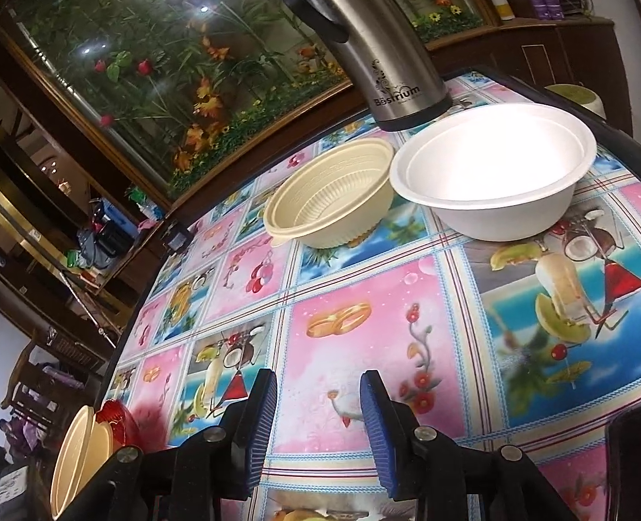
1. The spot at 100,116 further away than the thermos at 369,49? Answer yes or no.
Yes.
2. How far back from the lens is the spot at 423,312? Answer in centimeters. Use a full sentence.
The estimated depth of the spot at 423,312 from the camera is 17.9 centimeters.
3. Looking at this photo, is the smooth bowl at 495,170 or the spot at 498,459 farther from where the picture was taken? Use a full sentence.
Measured from the camera, the farther of the smooth bowl at 495,170 and the spot at 498,459 is the smooth bowl at 495,170.
